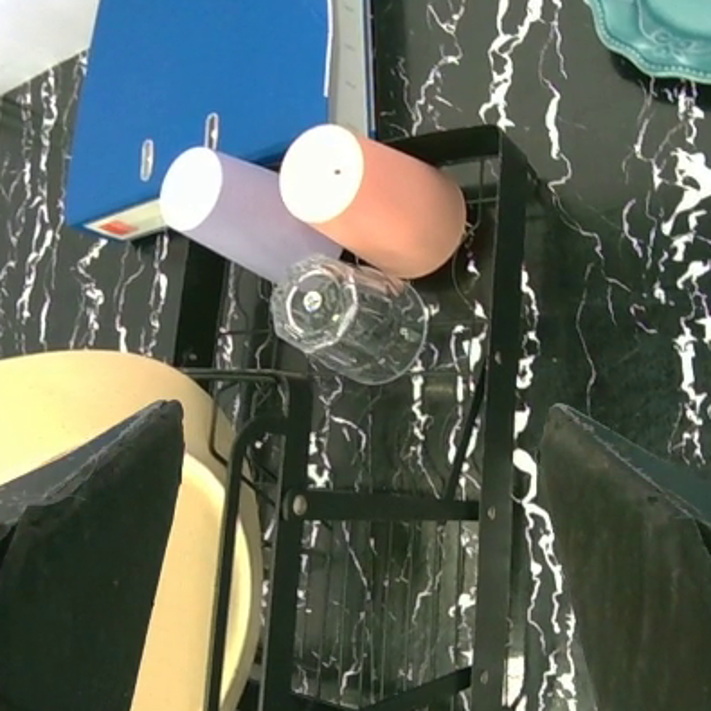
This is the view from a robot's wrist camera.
Q: Is the lilac cup located at column 231, row 209 located at a straight-line distance greater than 82 centimetres from the gripper's fingertips?
A: no
Q: Horizontally in the photo, is the path from the lilac cup located at column 231, row 209 to the salmon-pink cup located at column 377, row 204 to the right or to the left?
A: right
